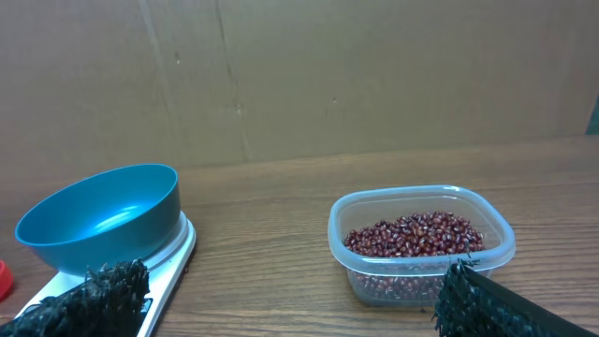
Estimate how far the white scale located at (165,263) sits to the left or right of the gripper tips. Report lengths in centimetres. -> 15.5 cm left
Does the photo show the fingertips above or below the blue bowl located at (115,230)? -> below
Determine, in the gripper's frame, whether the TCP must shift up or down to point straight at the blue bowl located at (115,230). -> down
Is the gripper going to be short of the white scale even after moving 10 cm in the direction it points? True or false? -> true
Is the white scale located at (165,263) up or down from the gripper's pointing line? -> down
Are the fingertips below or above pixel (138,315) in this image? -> above
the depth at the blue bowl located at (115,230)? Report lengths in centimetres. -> ~29.1 cm
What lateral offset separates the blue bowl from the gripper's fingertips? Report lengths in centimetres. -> 17.6 cm left
